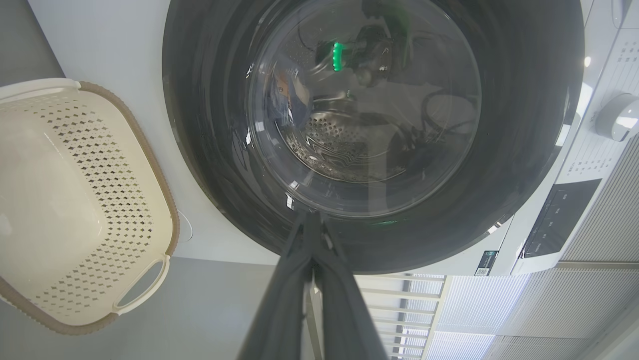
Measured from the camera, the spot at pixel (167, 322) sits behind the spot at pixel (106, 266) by 17 centimetres.
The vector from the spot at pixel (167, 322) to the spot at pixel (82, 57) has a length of 55 centimetres.
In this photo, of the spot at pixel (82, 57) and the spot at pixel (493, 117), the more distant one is the spot at pixel (82, 57).
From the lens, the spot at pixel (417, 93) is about 30 centimetres away.
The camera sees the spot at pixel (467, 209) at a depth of 31 centimetres.
